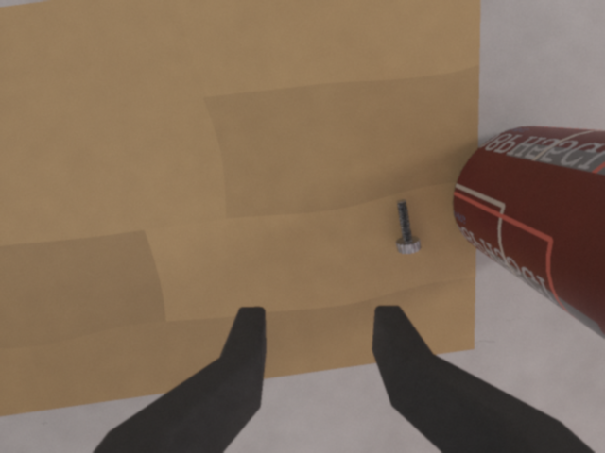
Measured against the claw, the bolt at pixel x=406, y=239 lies right.
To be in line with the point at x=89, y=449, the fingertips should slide 5.3 inches left.
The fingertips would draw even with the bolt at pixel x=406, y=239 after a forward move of 2.4 inches.
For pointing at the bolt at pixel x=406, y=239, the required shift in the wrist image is up.
